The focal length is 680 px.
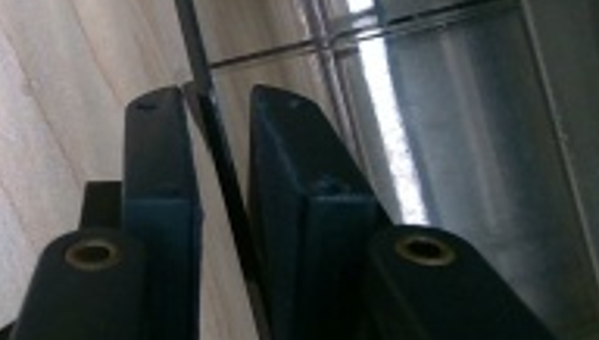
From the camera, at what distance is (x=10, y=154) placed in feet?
0.466

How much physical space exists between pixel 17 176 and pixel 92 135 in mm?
19

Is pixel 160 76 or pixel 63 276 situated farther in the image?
pixel 160 76

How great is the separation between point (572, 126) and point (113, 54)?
95mm

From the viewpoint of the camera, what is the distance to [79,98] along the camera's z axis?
0.145 m

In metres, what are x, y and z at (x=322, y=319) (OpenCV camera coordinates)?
(0.002, 0.017, 0.080)

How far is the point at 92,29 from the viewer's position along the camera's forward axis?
0.145m

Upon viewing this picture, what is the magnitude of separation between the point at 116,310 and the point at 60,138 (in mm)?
94

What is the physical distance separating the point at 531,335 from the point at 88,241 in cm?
4.1

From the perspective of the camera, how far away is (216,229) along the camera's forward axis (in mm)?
153

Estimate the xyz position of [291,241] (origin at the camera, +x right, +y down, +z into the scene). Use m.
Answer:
(-0.001, 0.008, 0.079)

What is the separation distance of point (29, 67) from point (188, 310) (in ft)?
0.289

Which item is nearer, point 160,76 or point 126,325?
point 126,325

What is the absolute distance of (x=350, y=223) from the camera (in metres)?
0.077

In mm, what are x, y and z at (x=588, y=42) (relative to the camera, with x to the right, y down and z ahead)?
(31, -15, 82)

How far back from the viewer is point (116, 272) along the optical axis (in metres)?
0.065

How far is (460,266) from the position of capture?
7.2 centimetres

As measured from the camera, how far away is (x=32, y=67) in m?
0.142

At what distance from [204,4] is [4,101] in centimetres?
5.0

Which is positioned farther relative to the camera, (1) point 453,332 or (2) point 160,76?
(2) point 160,76

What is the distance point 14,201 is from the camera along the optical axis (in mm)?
143
